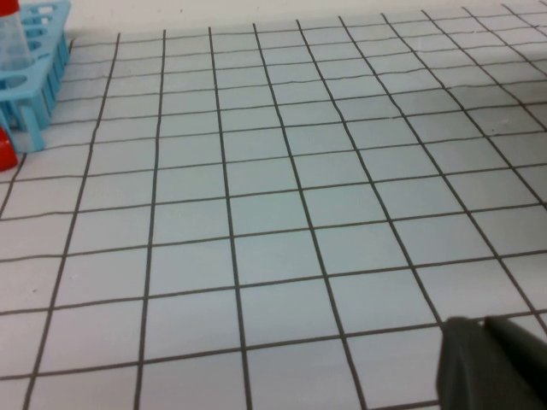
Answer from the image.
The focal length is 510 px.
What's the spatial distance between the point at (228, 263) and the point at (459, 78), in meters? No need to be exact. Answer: Roughly 0.29m.
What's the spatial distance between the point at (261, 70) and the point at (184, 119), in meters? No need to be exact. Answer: Roughly 0.10m.
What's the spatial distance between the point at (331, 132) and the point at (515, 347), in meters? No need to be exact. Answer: Roughly 0.31m.
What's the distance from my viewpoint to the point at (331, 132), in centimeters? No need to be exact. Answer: 40cm or so.
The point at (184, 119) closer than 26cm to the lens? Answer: no
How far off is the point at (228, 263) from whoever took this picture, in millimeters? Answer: 294mm or so.
